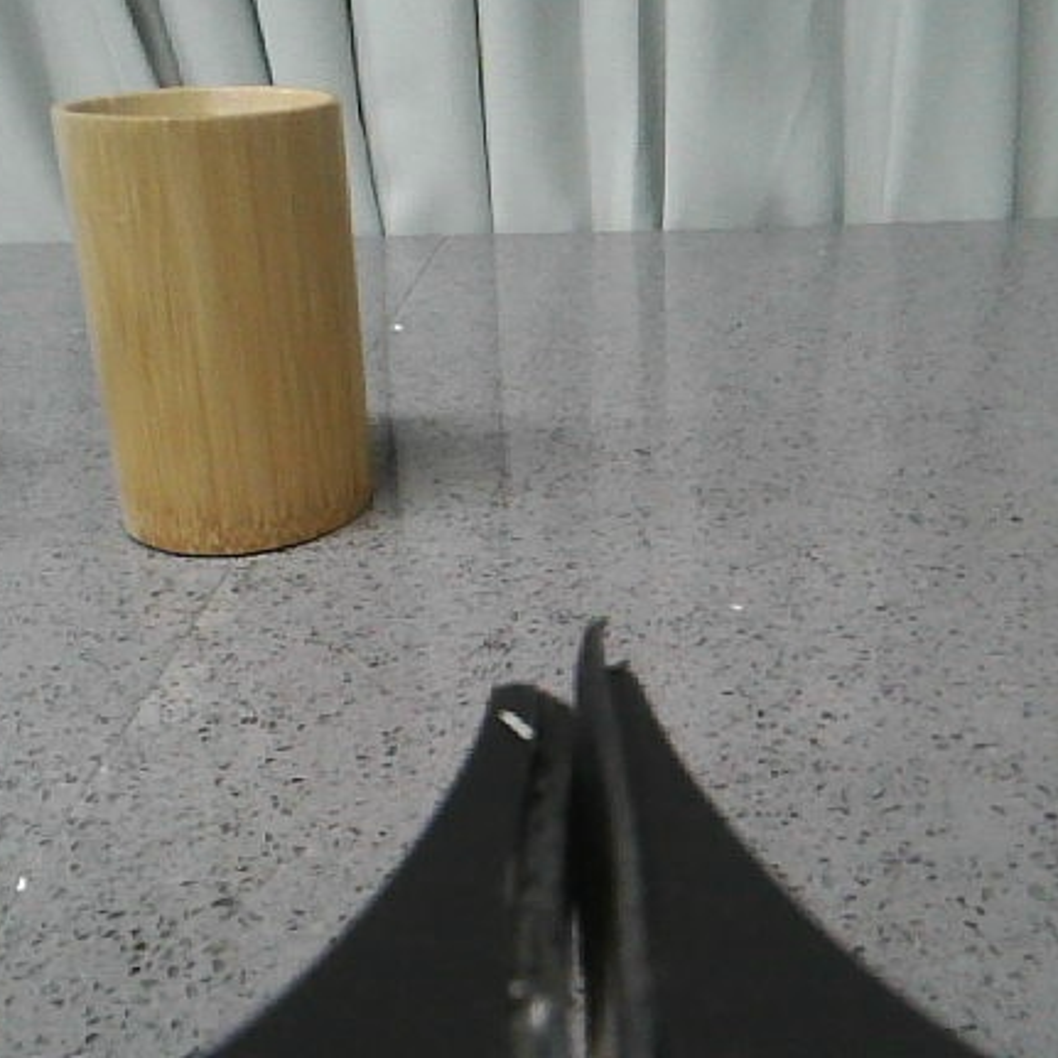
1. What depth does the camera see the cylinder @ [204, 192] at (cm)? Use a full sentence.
The distance between the camera and the cylinder @ [204, 192] comes out to 33 centimetres.
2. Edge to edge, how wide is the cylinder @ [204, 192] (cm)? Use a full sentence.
The true width of the cylinder @ [204, 192] is 8 centimetres.
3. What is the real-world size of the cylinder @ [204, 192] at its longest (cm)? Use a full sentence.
The true length of the cylinder @ [204, 192], not its pixel size, is 15 centimetres.
